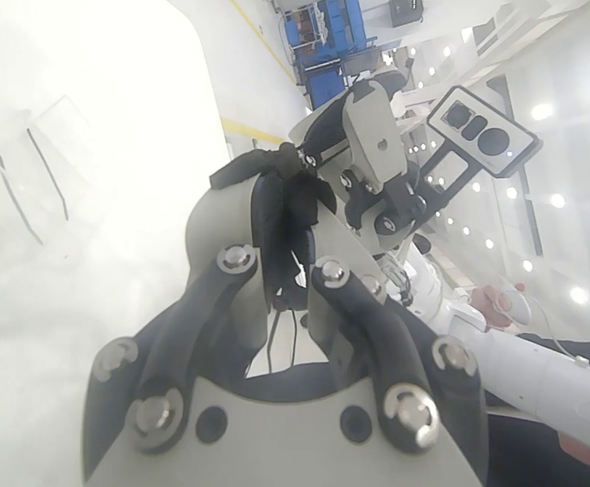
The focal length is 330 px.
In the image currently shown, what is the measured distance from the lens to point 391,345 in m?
0.078

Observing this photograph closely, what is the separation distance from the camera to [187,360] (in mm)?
75

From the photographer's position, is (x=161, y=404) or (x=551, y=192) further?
(x=551, y=192)

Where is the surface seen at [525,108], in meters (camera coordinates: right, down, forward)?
(3.639, -2.184, 5.001)

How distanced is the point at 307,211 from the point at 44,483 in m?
0.286

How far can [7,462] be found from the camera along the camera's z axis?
247 millimetres

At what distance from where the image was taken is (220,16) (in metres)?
2.690

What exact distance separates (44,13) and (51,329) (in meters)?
0.298

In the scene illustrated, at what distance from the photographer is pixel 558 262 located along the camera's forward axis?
528.1 centimetres

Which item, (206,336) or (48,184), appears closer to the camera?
(206,336)

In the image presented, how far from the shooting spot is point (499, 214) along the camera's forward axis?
6.107m

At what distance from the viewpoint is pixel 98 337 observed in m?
0.329

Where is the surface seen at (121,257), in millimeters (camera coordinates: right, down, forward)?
(-187, 9, 367)

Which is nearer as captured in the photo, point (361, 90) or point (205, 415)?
point (205, 415)

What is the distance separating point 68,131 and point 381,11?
18.636ft

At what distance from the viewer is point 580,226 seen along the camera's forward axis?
4766 mm

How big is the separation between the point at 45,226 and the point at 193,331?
10.94 inches

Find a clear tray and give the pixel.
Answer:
(53,122)
